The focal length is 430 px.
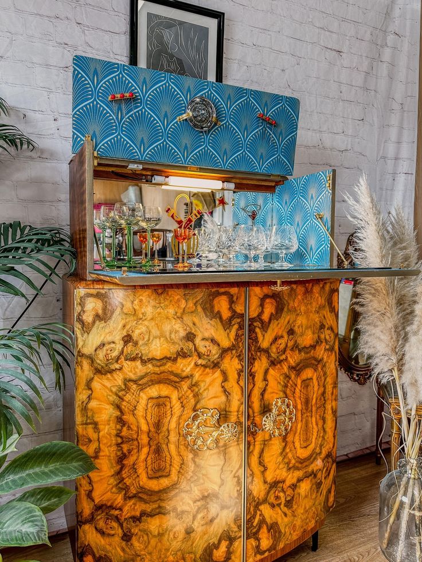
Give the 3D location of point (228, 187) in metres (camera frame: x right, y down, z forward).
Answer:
(0.08, -0.43, 1.97)

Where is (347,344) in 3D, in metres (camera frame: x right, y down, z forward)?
(0.79, 0.36, 2.46)

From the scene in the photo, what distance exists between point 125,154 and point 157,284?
0.56 metres

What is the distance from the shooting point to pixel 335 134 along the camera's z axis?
256cm

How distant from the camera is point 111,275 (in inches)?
44.7

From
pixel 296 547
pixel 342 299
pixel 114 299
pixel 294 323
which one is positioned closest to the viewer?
pixel 114 299

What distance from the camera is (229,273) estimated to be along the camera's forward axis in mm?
1236

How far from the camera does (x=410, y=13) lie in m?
2.68

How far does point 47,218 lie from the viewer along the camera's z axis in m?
1.84

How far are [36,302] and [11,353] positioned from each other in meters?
0.69

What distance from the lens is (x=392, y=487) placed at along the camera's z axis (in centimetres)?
180

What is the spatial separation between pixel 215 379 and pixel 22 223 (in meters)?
1.07

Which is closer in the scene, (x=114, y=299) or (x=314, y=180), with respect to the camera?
(x=114, y=299)

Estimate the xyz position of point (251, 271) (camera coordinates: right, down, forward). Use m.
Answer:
(0.12, -0.03, 1.27)

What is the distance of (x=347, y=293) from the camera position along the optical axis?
250 centimetres

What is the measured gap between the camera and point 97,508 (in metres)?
1.31

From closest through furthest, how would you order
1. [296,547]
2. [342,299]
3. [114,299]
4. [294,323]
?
[114,299] → [294,323] → [296,547] → [342,299]

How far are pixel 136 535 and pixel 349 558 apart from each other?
1005 millimetres

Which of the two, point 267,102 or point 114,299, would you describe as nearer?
point 114,299

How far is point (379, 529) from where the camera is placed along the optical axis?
6.11ft

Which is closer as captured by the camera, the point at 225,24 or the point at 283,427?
the point at 283,427

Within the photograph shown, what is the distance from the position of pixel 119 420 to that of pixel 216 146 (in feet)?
3.62

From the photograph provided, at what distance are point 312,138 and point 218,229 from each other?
3.21 ft
